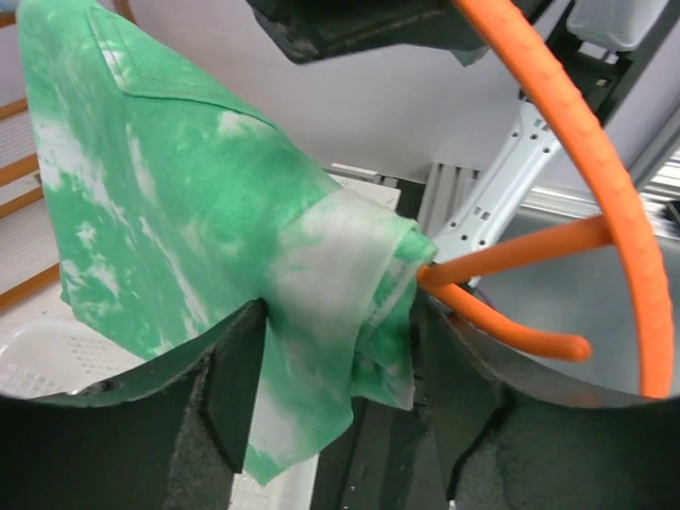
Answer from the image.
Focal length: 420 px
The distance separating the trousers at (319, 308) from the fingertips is 1.4cm.
